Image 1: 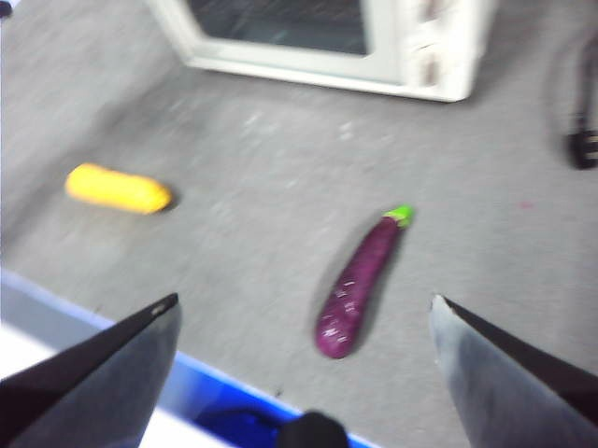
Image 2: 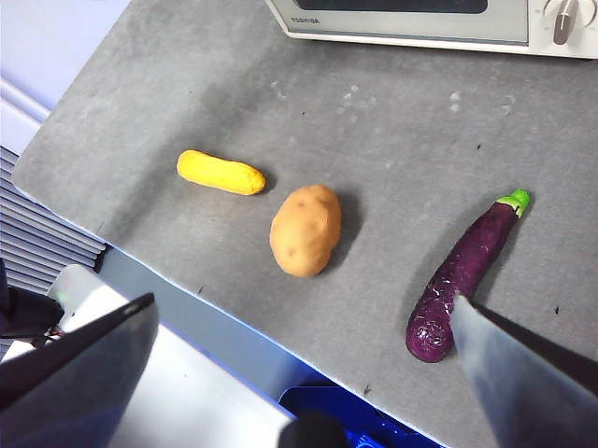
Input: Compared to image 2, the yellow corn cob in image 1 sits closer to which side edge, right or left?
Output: Left
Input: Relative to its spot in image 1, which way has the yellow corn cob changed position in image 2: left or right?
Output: Right
